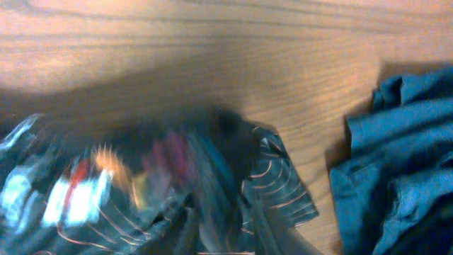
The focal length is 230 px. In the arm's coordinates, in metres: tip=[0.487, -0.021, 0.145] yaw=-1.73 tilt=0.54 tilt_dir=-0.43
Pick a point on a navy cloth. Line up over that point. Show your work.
Navy cloth: at (391, 183)
Spot straight below the gripper: (202, 172)
Gap right in the picture ~ 0.174 m
Gap up in the picture ~ -0.006 m
Picture right, in the arm's axes = (cos(yaw), sin(yaw)) = (cos(-1.73), sin(-1.73)) = (-0.159, -0.987)
Picture up, in the arm's axes = (-sin(yaw), cos(yaw)) = (0.987, -0.159)
Move = gap right * picture right + gap up * picture up = 0.174 * (-0.159, -0.987) + (-0.006) * (0.987, -0.159) = (-0.034, -0.171) m
Goal = tip + move = (0.487, -0.021) + (-0.034, -0.171) = (0.453, -0.192) m
Distance to move = sqrt((-0.034)**2 + (-0.171)**2) = 0.174 m
Lined up to begin with (within 0.02 m)? 0.174 >= 0.02, so no
